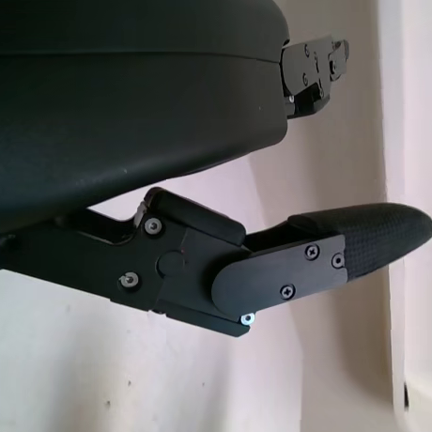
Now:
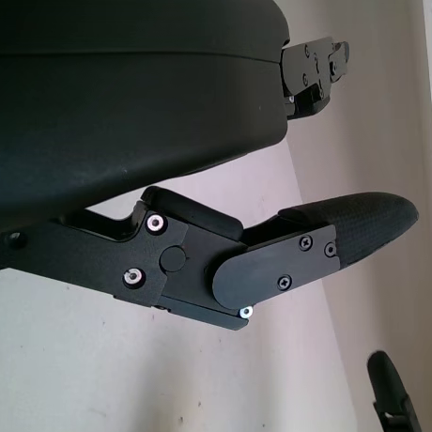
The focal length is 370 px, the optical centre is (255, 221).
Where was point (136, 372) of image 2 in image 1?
[50, 369]
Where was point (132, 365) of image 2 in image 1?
[45, 364]
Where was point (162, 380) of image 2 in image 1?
[83, 370]
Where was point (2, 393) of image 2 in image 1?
out of view
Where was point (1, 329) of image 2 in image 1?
out of view
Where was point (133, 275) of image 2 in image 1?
on the gripper
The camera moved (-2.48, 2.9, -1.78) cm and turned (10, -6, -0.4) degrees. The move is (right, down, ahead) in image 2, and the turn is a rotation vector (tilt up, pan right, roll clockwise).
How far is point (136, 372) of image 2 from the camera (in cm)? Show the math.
In image 1: (50, 369)
Lens distortion: small
Without the rotation = (50, 369) rotated by (-10, 6, 0.4) degrees = (81, 438)
Parallax in y = 438 - 372 = 66 px
Pixels from centre = 438 - 221 = 217 px
Depth = (focal length * move down - pixels from centre * move ahead) / parallax = (370 * 2.9 - 217 * (-1.78)) / 66 = (1073 - (-386.26)) / 66 = 1459.26 / 66 = 22.1 cm
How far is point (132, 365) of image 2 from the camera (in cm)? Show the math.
In image 1: (45, 364)
Lens distortion: small
Without the rotation = (45, 364) rotated by (-10, 6, 0.4) degrees = (77, 432)
Parallax in y = 432 - 365 = 67 px
Pixels from centre = 432 - 221 = 211 px
Depth = (focal length * move down - pixels from centre * move ahead) / parallax = (370 * 2.9 - 211 * (-1.78)) / 67 = (1073 - (-375.58)) / 67 = 1448.58 / 67 = 21.6 cm
